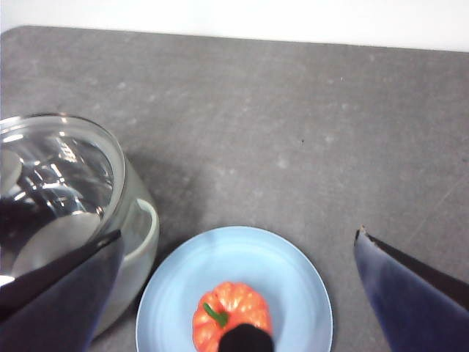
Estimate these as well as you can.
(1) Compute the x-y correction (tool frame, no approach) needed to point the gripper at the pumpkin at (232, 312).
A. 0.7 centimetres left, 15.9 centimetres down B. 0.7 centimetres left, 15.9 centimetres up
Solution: A
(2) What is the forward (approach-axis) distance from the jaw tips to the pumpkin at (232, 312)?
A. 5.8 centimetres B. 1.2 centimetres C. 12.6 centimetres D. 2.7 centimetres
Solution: C
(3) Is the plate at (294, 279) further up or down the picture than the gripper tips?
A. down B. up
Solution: A
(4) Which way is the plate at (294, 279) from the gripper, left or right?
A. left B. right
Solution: B
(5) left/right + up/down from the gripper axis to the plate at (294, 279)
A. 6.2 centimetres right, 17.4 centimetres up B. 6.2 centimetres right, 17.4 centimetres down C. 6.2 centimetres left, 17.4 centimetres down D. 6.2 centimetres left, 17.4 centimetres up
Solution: B
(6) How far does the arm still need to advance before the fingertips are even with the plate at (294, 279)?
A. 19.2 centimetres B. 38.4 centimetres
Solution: A
